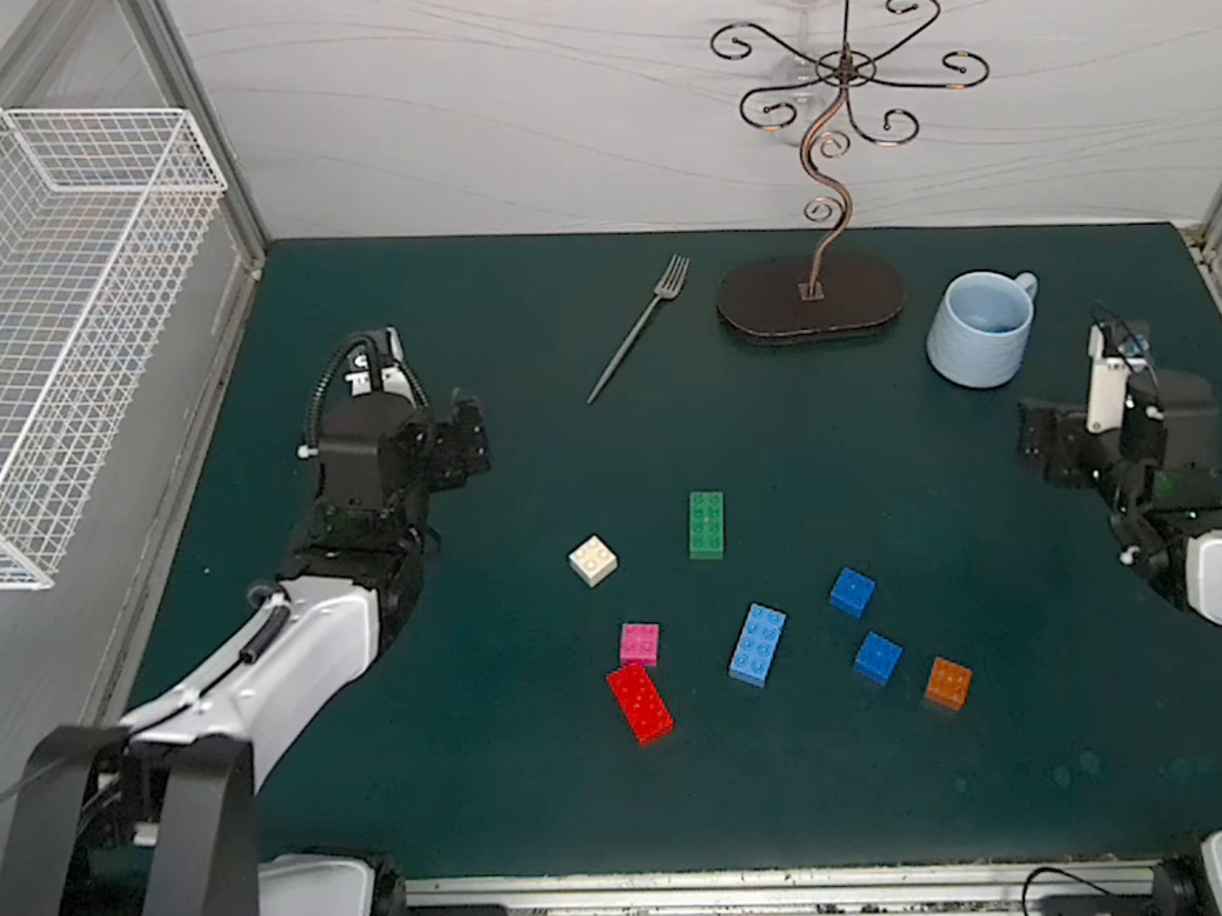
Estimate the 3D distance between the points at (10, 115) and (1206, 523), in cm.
92.8
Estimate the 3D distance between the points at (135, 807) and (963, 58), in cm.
82.9
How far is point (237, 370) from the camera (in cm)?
113.6
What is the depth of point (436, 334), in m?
1.123
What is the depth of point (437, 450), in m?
0.807
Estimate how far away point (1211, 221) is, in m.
1.248
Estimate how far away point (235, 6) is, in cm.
101.8
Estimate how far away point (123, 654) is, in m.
0.951
